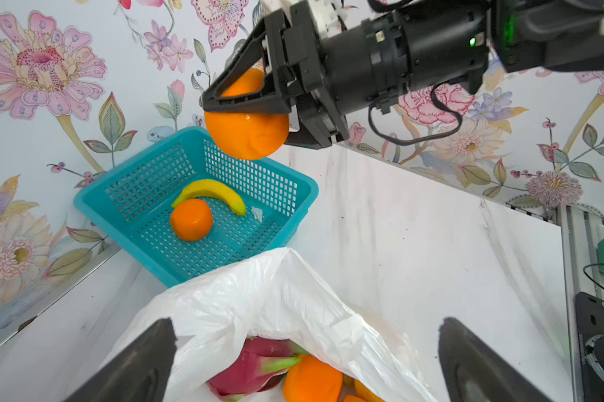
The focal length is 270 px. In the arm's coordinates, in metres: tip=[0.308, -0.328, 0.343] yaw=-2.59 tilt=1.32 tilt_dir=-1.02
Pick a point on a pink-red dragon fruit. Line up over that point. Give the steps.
Pink-red dragon fruit: pixel (250, 368)
Where the gripper would land: below the picture
Gap right in the picture ≈ -0.067 m
Gap up in the picture ≈ 0.067 m
Picture right, in the arm's axes = (cos(yaw), sin(yaw)) = (cos(-2.59), sin(-2.59)) = (-0.852, -0.524)
Picture up, in the arm's axes = (-sin(yaw), cos(yaw)) = (0.524, -0.852)
Move = gap right × picture right + gap up × picture up = -0.067 × (-0.852, -0.524) + 0.067 × (0.524, -0.852) = (0.092, -0.022) m
Target = tip + move = (0.308, -0.328) + (0.092, -0.022) = (0.400, -0.350) m
Length of the move = √(0.092² + (-0.022)²) = 0.095 m
Lined up before the move (within 0.02 m)? 0.095 ≥ 0.02, so no
